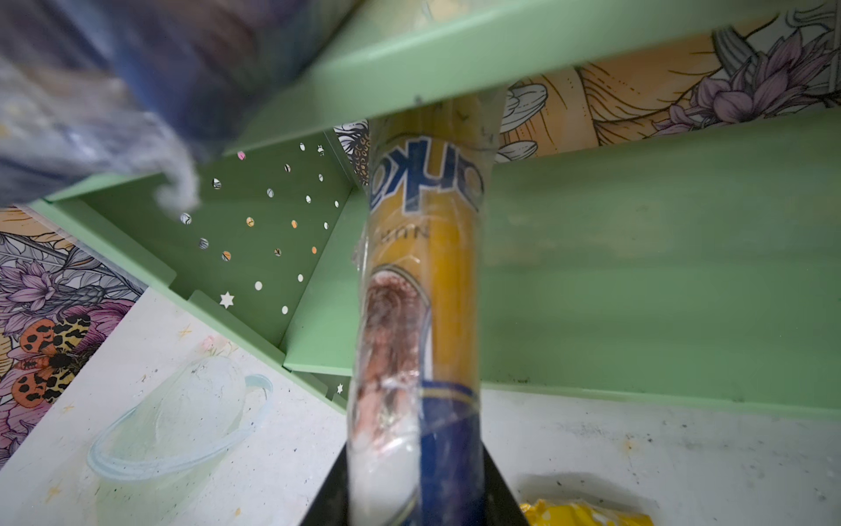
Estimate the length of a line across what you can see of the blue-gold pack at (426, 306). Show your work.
Physical span ≈ 3.0 cm
Edge pixels: (360, 303), (476, 309)
Apparent span = √((476 - 360)² + (309 - 303)²) = 116 px
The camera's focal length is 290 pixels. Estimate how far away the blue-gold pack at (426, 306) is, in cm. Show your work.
Depth = focal length × physical span / apparent span = 290 × 3.0 / 116 = 7.5 cm
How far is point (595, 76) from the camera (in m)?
0.259
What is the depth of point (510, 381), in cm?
15.8
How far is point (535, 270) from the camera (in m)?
0.194
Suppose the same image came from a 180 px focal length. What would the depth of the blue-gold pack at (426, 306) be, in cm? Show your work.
Depth = focal length × physical span / apparent span = 180 × 3.0 / 116 = 4.7 cm
